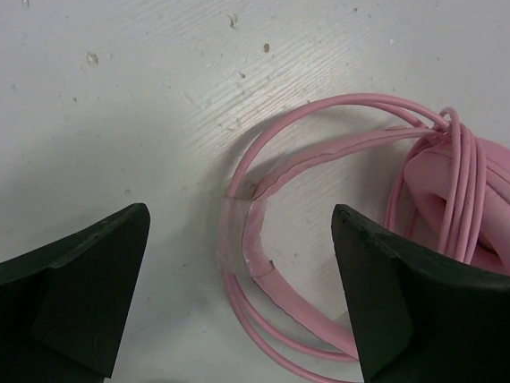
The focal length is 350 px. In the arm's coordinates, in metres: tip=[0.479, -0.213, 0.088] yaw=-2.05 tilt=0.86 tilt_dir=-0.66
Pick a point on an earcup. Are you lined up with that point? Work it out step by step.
Earcup: pixel (506, 242)
Going straight down, the gripper lands at: (217, 193)
Error right in the picture ≈ 0.137 m
Error up in the picture ≈ -0.020 m
Picture right, in the arm's axes = (cos(yaw), sin(yaw)) = (cos(-2.05), sin(-2.05)) = (-0.461, -0.887)
Picture up, in the arm's axes = (-sin(yaw), cos(yaw)) = (0.887, -0.461)
Move = error right * picture right + error up * picture up = 0.137 * (-0.461, -0.887) + (-0.020) * (0.887, -0.461) = (-0.081, -0.112) m
New position = tip + move = (0.479, -0.213) + (-0.081, -0.112) = (0.398, -0.325) m
Distance to move = sqrt((-0.081)^2 + (-0.112)^2) = 0.138 m
Lined up (within 0.02 m)? 0.138 >= 0.02, so no
